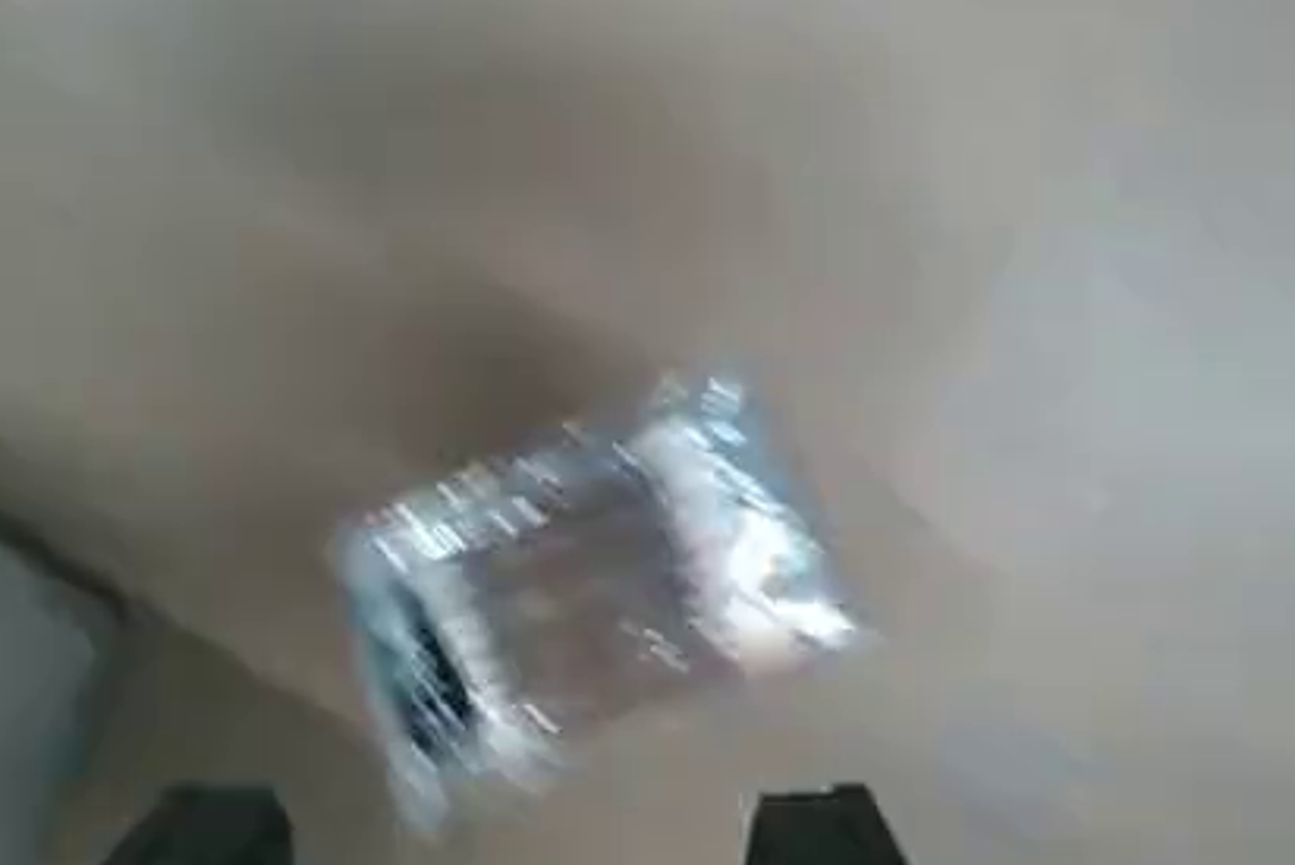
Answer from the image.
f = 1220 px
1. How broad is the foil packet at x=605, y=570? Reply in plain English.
The physical width of the foil packet at x=605, y=570 comes out to 68 millimetres.
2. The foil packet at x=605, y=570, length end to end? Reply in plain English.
End to end, the foil packet at x=605, y=570 spans about 114 millimetres.
